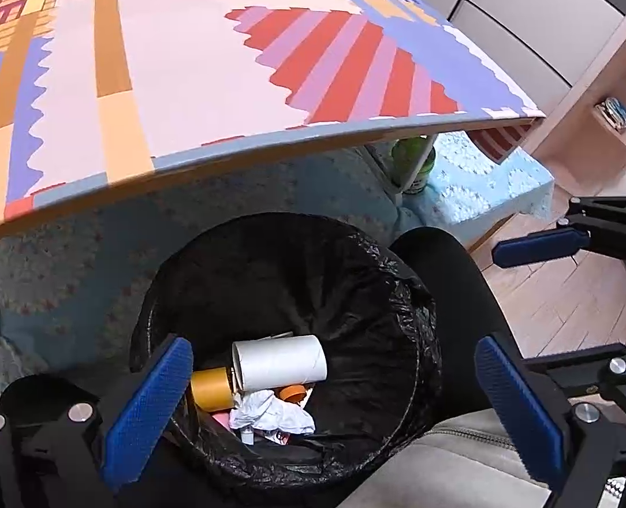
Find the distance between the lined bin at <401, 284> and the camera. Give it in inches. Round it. 13 inches
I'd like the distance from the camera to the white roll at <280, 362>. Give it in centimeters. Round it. 37 centimeters
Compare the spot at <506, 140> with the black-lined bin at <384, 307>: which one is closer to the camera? The black-lined bin at <384, 307>
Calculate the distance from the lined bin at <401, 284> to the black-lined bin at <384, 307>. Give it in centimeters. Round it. 3 centimeters
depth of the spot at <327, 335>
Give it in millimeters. 395 millimeters
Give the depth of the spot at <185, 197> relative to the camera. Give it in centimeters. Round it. 46 centimeters
